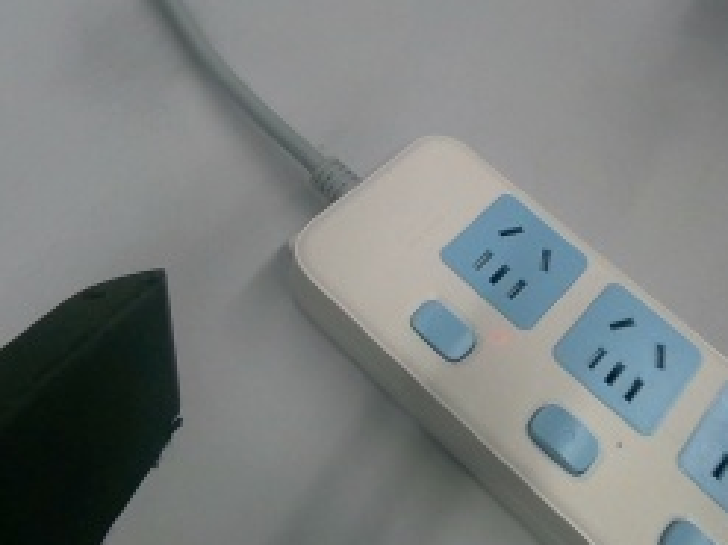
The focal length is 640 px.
Q1. Which is at a greater distance from the camera, the surface at (4, 296) or the surface at (555, 458)?
A1. the surface at (4, 296)

Q2. Could you figure out which of the surface at (302, 390) and the light-blue button @ (564, 437) is farther away?
A2. the surface at (302, 390)

Q3. The surface at (193, 131) or the surface at (520, 13), which one's closer?
A3. the surface at (193, 131)

Q4. Report the depth value at the surface at (246, 16). In inches, please.
A4. 10.4 in

Q5. So how far away from us is the surface at (384, 95) in this picture? In inches, please.
A5. 9.9 in

